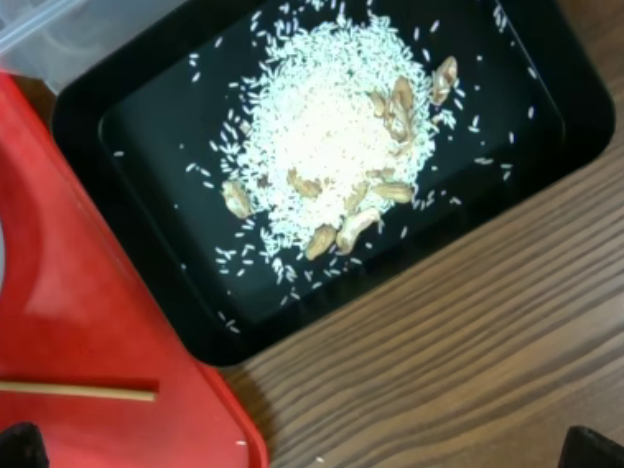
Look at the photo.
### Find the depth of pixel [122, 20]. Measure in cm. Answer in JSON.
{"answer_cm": 28.6}

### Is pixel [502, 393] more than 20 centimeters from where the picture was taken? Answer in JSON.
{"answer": true}

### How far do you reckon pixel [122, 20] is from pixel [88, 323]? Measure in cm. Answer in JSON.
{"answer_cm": 19.2}

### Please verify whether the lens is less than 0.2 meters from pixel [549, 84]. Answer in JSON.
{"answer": false}

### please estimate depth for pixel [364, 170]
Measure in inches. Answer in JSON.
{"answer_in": 12.9}

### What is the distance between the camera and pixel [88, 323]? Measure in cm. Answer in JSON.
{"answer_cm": 35.2}

